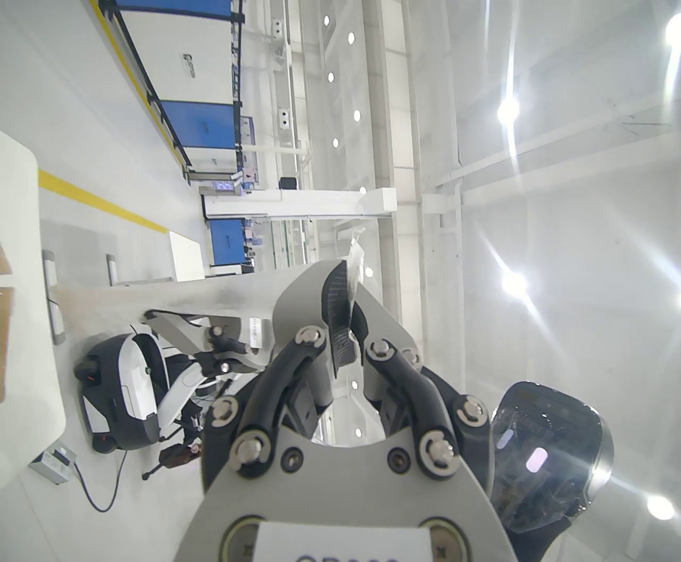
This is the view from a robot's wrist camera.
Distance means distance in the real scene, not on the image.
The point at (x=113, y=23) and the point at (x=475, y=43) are 202.9 inches apart.
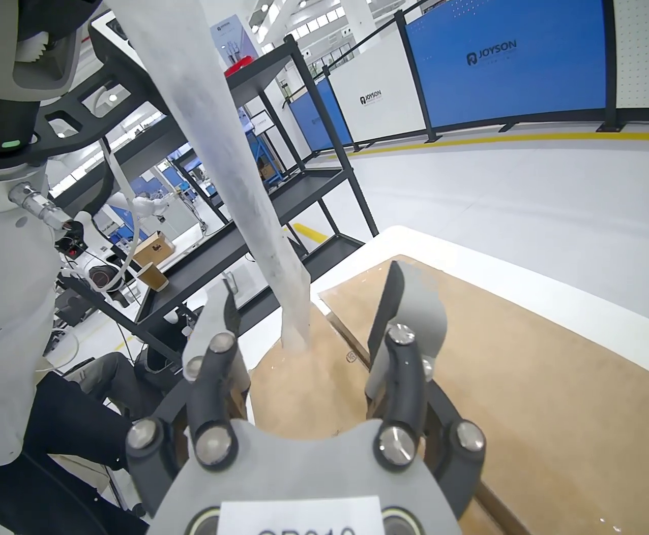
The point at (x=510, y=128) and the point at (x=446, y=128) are 25.0 inches apart.
